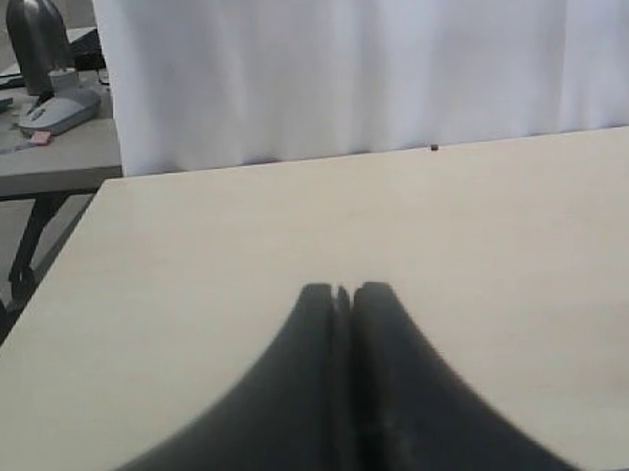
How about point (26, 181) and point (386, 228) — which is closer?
point (386, 228)

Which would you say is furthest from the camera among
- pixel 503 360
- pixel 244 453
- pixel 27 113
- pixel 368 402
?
pixel 27 113

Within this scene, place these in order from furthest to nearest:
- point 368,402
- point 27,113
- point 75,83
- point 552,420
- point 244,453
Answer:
1. point 75,83
2. point 27,113
3. point 552,420
4. point 368,402
5. point 244,453

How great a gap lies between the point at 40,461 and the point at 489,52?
1.568 feet

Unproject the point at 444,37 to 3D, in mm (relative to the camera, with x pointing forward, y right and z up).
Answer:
(622, 118, 179)

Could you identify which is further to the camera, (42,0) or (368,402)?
(42,0)

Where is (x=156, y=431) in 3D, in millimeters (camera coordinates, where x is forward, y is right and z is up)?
(408, -86, -107)

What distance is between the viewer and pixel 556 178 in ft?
1.957

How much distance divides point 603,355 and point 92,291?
35.6 cm

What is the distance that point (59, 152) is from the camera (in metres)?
0.844

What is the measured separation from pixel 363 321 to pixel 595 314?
0.380 metres

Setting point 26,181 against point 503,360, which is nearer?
point 503,360

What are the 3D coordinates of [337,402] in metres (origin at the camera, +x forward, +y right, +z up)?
(0.081, 0.003, -0.019)

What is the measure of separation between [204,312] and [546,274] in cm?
23.7

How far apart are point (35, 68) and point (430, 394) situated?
103.7 centimetres

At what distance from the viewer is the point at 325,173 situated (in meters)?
0.660

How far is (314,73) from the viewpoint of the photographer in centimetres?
64.1

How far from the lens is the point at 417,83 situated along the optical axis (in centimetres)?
64.6

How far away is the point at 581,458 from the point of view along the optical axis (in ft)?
1.151

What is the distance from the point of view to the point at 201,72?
64.3 cm

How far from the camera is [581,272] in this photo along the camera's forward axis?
1.575 ft

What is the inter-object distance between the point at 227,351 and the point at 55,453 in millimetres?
109

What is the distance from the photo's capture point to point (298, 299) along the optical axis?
49.1 cm
